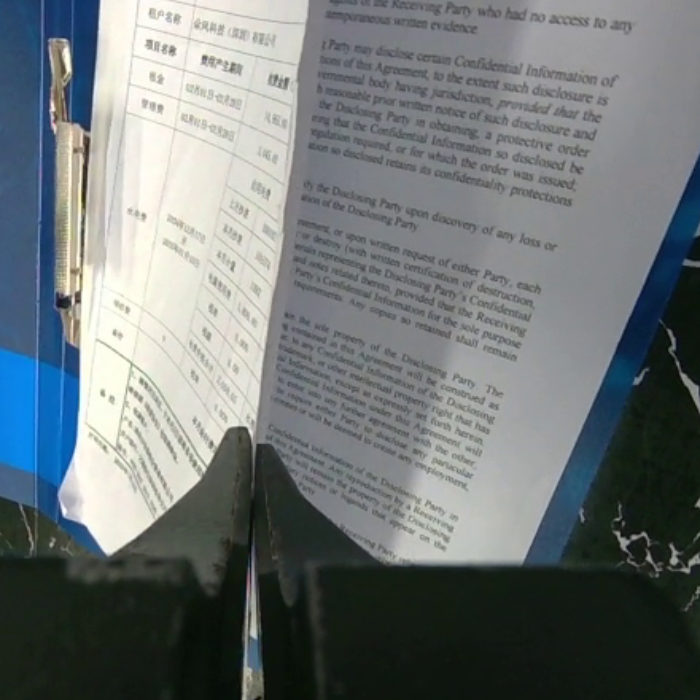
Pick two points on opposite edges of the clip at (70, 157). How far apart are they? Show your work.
Real size ~ 13.2 cm
Edge pixels: (67, 40), (75, 345)
Size in pixels = sqrt((75 - 67)**2 + (345 - 40)**2) = 305 px
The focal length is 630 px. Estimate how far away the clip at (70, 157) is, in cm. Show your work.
Distance from the camera = focal length * real size / size in pixels = 630 * 13.2 / 305 = 27.3 cm
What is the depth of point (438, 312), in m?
0.209
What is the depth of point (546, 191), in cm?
18.4
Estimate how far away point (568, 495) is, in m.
0.204
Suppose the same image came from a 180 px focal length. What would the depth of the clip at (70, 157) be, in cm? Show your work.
Distance from the camera = focal length * real size / size in pixels = 180 * 13.2 / 305 = 7.8 cm
